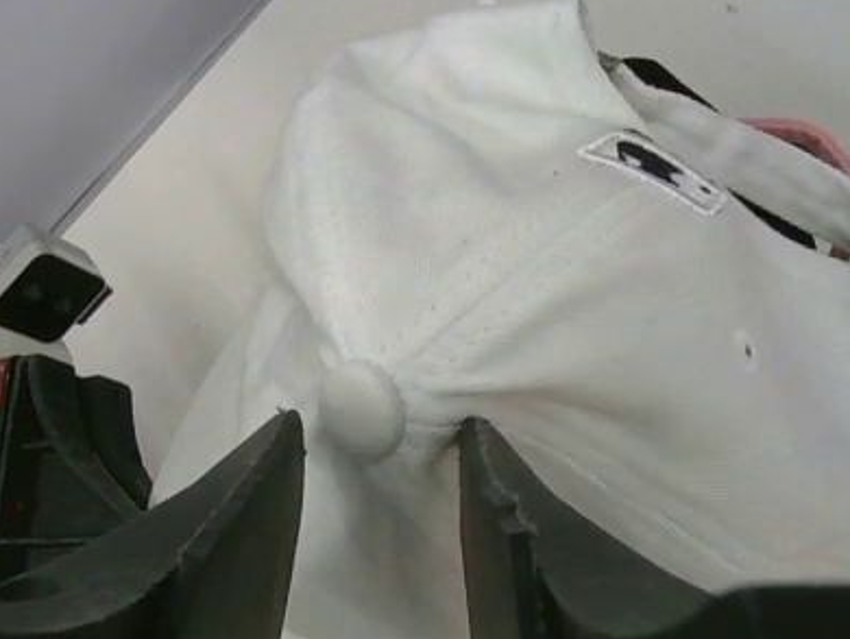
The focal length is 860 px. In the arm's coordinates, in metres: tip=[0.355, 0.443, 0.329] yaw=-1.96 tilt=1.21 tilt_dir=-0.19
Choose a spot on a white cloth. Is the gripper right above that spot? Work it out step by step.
White cloth: pixel (711, 382)
Where the gripper would land: (392, 439)
Gap right in the image ≈ 0.050 m
Gap up in the image ≈ 0.014 m
Image right, in the arm's axes = (cos(yaw), sin(yaw)) = (cos(-1.96), sin(-1.96)) = (-0.379, -0.925)
Image up, in the arm's axes = (-sin(yaw), cos(yaw)) = (0.925, -0.379)
Move = gap right × image right + gap up × image up = 0.050 × (-0.379, -0.925) + 0.014 × (0.925, -0.379) = (-0.006, -0.052) m
New position = tip + move = (0.355, 0.443) + (-0.006, -0.052) = (0.349, 0.391) m
Distance to move = √((-0.006)² + (-0.052)²) = 0.052 m
Lined up (within 0.02 m)? 0.052 ≥ 0.02, so no
